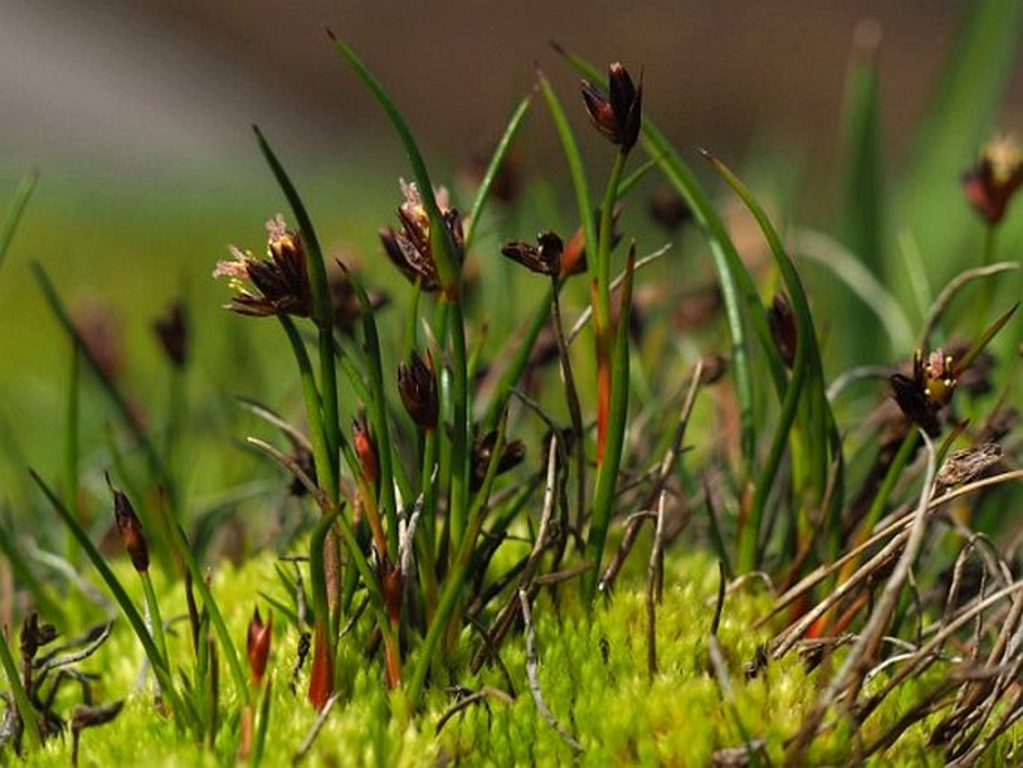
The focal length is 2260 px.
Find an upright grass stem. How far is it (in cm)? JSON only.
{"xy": [607, 305], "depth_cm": 17.7}
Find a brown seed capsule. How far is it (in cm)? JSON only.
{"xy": [418, 238], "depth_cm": 17.2}
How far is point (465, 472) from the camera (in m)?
0.177
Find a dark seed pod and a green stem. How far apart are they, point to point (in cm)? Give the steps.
Dark seed pod: pixel (130, 529), depth ≈ 17.3 cm
Green stem: pixel (611, 443), depth ≈ 17.9 cm
Difference in the image plane ≈ 3.8 cm
Depth difference = 17.9 - 17.3 = 0.6 cm
Total distance = √(difference in the image plane² + depth difference²) = √(3.8² + 0.6²) = 3.8 cm
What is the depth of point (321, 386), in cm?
17.2
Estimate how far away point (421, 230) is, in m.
0.172
